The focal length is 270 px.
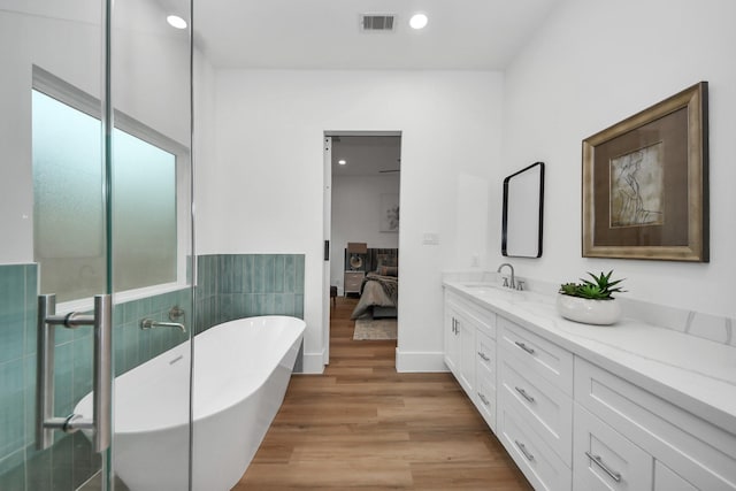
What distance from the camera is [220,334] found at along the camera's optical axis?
7.30 ft

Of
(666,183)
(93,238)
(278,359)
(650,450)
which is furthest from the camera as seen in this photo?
(278,359)

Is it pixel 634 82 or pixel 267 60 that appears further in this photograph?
pixel 267 60

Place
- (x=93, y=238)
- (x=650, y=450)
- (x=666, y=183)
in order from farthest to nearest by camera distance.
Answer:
(x=666, y=183) > (x=650, y=450) > (x=93, y=238)

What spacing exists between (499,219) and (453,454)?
1.87 meters

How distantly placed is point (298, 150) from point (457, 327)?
2.09 m

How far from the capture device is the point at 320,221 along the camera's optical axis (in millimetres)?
2541

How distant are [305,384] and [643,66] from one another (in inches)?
114

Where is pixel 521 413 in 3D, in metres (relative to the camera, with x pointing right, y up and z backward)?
(0.73, -0.80, -1.31)

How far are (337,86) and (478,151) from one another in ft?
4.74

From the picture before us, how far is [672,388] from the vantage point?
65 centimetres

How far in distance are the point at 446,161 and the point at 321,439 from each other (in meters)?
2.39

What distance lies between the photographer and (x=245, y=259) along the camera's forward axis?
2557 mm

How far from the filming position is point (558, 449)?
1.05 meters

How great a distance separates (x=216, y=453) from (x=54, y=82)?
1.40 m

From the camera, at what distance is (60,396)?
0.61 m

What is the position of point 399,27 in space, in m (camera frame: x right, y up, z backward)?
(0.23, 1.62, -2.03)

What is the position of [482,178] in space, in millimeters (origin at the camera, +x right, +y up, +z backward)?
(1075, 626, -2574)

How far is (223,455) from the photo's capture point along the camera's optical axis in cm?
119

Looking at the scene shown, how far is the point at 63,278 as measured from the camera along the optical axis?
0.60 m

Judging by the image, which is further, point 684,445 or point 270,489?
point 270,489

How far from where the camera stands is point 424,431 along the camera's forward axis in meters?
1.75

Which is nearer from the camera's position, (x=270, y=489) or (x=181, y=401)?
(x=181, y=401)
